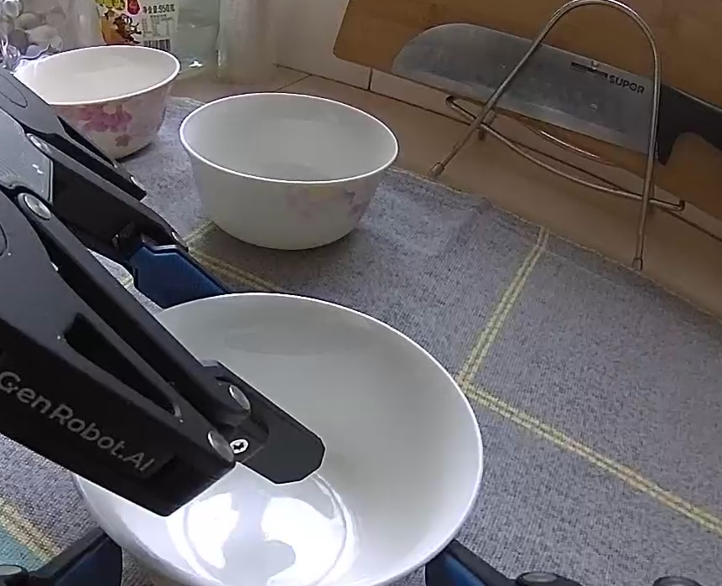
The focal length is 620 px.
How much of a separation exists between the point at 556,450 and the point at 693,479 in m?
0.071

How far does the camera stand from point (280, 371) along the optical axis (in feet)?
0.595

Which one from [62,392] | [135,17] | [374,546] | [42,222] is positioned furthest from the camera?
[135,17]

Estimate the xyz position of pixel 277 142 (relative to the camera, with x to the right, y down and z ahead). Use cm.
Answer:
(-4.6, -8.6, 34.8)

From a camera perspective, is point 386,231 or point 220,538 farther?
point 386,231

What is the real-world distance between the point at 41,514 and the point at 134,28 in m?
0.408

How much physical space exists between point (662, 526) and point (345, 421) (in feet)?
0.472

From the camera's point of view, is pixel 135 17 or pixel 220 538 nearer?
pixel 220 538

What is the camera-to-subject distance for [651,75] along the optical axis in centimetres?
33.2

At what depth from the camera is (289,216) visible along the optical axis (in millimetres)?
281

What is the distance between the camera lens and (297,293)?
287 millimetres

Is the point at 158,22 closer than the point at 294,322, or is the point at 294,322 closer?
the point at 294,322

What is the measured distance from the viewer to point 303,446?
149 millimetres

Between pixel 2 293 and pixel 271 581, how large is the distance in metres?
0.111

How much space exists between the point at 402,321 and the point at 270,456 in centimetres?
14.8

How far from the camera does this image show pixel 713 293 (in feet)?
1.205

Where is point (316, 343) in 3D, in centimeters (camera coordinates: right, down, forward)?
(-1.3, 1.5, 18.2)

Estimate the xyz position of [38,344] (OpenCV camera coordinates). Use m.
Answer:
(-0.043, 0.006, 0.075)

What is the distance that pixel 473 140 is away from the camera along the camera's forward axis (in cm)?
46.8

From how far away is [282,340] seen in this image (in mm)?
181

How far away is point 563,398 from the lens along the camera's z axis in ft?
0.870

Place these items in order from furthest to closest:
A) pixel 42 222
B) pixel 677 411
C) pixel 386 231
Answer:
pixel 386 231, pixel 677 411, pixel 42 222

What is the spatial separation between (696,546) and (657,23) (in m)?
0.297
